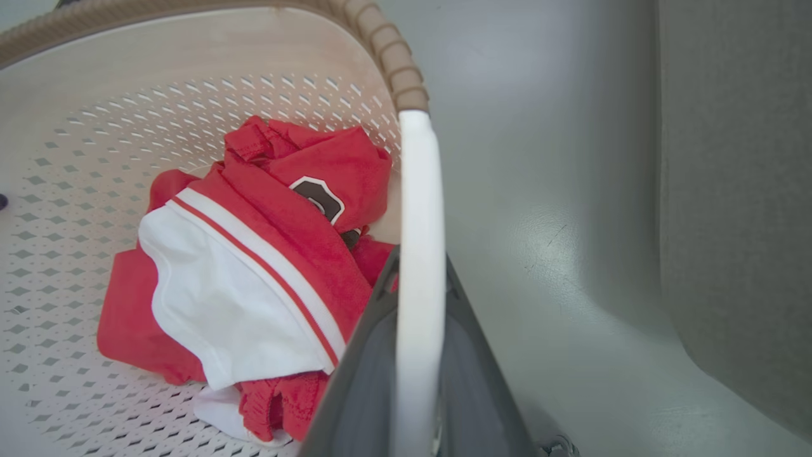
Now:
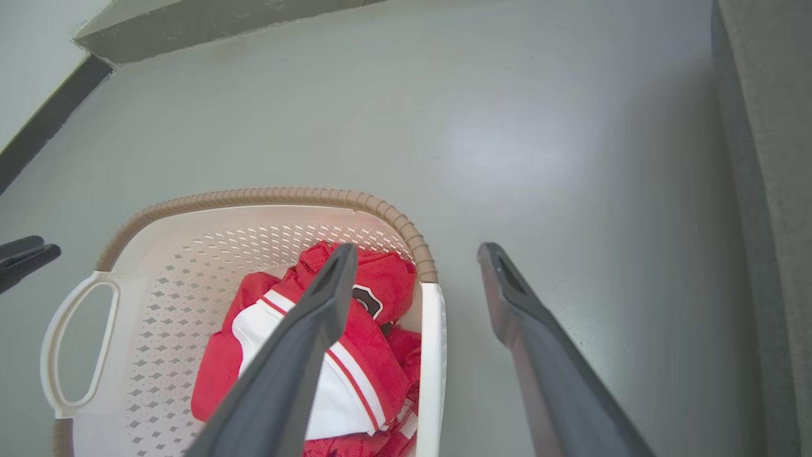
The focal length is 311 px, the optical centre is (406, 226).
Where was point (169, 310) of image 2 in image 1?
[53, 222]
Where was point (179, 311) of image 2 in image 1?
[70, 223]
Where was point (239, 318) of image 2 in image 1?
[144, 226]
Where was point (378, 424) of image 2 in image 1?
[338, 359]
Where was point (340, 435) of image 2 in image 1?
[286, 375]
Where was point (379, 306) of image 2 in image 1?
[339, 206]
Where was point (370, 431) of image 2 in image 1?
[327, 369]
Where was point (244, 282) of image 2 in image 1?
[155, 184]
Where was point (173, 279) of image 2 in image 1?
[52, 179]
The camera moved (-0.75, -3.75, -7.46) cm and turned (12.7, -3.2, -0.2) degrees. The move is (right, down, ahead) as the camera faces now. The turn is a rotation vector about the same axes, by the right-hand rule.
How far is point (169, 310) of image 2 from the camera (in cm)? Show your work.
In image 1: (53, 222)
Lens distortion: too large to triangulate
Estimated depth ≈ 28.1 cm
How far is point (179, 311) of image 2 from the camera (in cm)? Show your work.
In image 1: (70, 223)
Lens distortion: too large to triangulate
Estimated depth ≈ 28.9 cm
